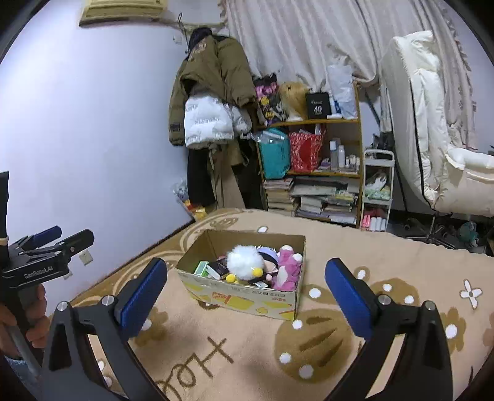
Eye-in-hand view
Question: how wide would u say the white fluffy plush toy @ x=244, y=261 is
A. 35 millimetres
B. 63 millimetres
C. 112 millimetres
Answer: B

Question: From this vantage point, how far off is the white fluffy plush toy @ x=244, y=261?
A. 306 millimetres
B. 206 millimetres
C. 139 millimetres
Answer: A

Question: For this image, determine the depth of the beige flower-pattern rug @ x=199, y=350.
A. 134 millimetres
B. 64 millimetres
C. 282 millimetres
Answer: C

